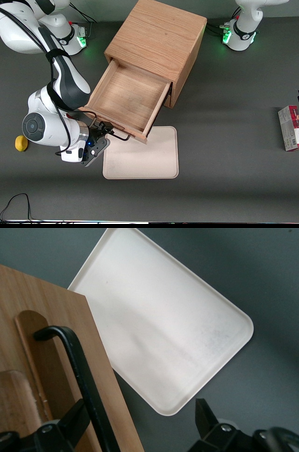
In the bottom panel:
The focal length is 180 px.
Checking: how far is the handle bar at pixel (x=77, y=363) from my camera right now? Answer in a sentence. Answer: Looking through the camera, the handle bar at pixel (x=77, y=363) is about 5.3 in away.
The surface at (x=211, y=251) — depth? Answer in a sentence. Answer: Looking through the camera, the surface at (x=211, y=251) is about 13.8 in away.
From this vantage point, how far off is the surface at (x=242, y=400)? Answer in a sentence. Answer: The camera is separated from the surface at (x=242, y=400) by 13.8 in.
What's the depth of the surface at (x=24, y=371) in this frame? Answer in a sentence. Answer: The camera is separated from the surface at (x=24, y=371) by 5.4 in.
